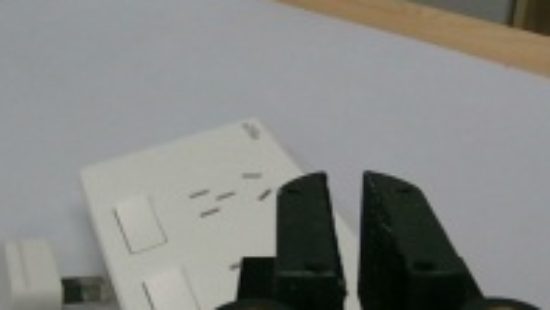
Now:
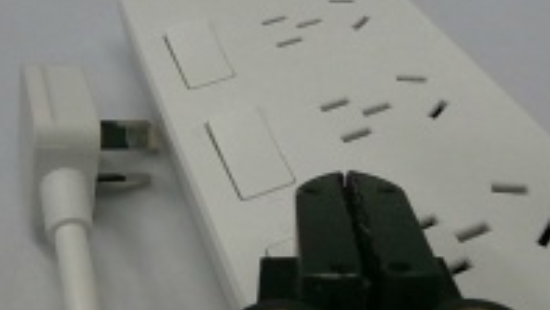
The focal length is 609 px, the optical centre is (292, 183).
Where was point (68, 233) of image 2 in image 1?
out of view
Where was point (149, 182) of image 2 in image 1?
out of view
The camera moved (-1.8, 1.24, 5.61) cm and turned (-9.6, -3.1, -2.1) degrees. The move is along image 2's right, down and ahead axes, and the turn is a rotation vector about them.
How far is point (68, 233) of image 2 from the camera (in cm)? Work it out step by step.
Match in image 1: out of view, so can't triangulate
Depth ≈ 13.6 cm
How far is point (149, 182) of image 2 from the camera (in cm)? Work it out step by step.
Match in image 1: out of view, so can't triangulate
Depth ≈ 17.8 cm
